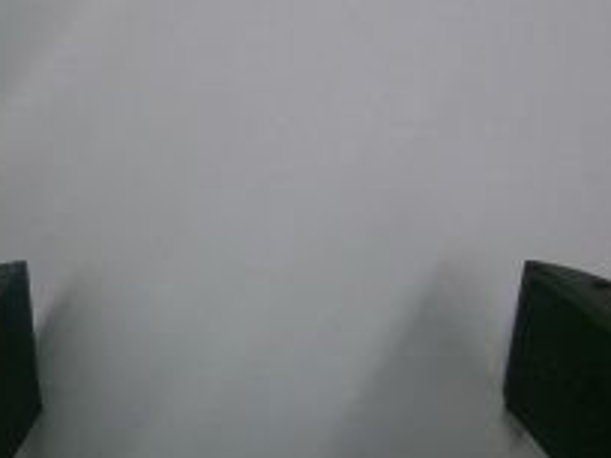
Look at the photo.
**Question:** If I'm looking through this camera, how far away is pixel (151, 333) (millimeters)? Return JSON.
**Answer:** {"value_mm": 105}

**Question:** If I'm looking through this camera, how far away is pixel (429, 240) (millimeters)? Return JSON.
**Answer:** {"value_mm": 119}

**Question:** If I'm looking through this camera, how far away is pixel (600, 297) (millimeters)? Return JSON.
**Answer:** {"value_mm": 84}

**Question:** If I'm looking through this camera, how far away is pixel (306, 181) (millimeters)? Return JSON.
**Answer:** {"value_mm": 121}

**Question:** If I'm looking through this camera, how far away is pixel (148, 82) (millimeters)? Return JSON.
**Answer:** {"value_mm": 124}

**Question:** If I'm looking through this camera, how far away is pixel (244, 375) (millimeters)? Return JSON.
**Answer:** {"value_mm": 105}

